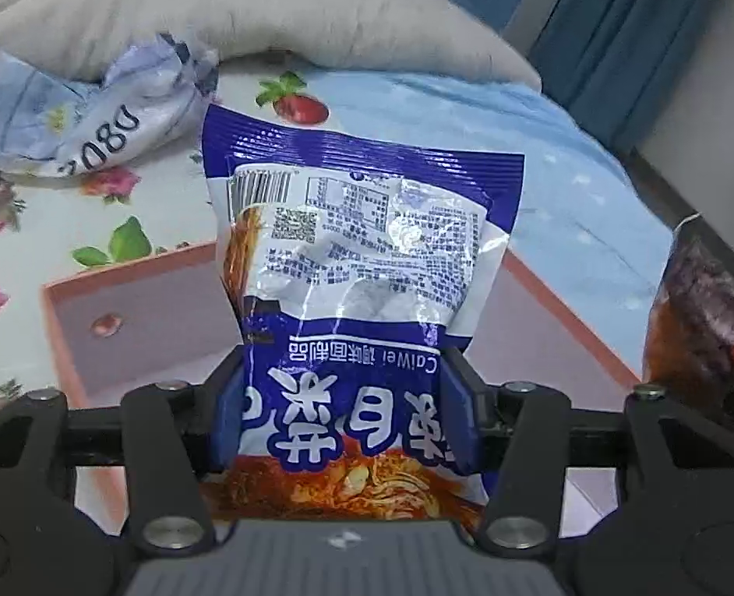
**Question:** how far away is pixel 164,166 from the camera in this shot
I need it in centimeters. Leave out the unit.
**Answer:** 53.4

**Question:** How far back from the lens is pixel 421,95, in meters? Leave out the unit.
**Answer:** 0.789

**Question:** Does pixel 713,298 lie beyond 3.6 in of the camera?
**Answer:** Yes

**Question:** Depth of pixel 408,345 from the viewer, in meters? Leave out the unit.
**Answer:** 0.151

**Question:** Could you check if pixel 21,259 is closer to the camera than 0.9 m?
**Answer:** Yes

